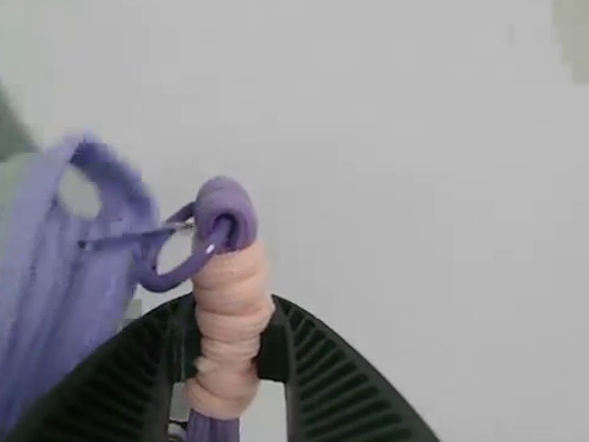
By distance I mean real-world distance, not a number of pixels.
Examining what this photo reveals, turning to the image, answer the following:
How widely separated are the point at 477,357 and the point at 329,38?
265mm

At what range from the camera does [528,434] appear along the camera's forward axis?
17.91 inches

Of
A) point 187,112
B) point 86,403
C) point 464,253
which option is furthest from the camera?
point 464,253

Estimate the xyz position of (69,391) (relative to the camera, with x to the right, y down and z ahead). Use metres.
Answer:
(-0.038, 0.028, 0.092)

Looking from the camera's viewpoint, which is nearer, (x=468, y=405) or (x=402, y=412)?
(x=402, y=412)

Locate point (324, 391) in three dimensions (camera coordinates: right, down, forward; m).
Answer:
(0.005, 0.029, 0.097)

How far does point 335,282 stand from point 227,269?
29.5cm

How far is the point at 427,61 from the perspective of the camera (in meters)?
0.380

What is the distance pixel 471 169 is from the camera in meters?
0.402

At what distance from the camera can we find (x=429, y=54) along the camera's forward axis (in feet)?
1.245

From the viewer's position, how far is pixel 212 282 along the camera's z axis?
0.383ft

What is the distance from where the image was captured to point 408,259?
0.410 m

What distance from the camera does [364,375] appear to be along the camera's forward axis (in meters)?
0.100

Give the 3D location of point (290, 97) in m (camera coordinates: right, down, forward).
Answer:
(-0.003, -0.084, 0.369)

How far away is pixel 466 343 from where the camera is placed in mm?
434

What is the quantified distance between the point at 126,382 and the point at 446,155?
1.112ft

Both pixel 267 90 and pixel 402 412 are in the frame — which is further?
pixel 267 90

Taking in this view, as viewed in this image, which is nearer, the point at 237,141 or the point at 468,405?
the point at 237,141

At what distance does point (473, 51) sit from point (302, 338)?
329 mm

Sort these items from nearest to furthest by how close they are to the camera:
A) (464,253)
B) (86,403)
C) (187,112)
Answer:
1. (86,403)
2. (187,112)
3. (464,253)

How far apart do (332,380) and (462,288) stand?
34.4 cm

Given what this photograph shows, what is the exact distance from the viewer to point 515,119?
0.399m

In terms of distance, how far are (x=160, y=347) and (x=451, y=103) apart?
1.084 feet
